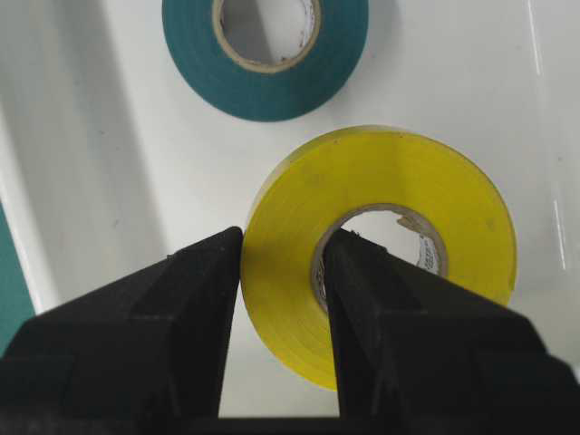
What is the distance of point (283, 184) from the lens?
0.137m

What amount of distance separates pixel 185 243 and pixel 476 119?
123 millimetres

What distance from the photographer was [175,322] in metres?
0.092

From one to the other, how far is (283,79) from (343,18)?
0.094ft

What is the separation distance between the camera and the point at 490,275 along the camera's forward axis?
0.478 ft

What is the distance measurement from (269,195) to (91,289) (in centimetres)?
9.3

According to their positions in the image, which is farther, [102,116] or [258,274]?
[102,116]

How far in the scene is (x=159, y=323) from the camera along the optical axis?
0.091 m

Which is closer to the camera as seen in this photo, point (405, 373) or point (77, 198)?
point (405, 373)

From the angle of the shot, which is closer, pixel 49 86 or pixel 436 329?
pixel 436 329

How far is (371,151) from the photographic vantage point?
0.138 m

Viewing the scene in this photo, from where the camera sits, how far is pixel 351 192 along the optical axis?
0.139 meters

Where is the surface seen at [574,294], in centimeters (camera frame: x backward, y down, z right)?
(-24.6, 2.8, 12.0)

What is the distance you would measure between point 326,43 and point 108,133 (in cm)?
8.5

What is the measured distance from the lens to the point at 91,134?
212mm

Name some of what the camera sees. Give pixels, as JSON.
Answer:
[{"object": "yellow tape", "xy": [381, 245]}]

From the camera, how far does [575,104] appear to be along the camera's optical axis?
0.731 ft

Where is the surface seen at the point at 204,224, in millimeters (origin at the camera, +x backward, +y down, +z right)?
(-226, -1, -31)
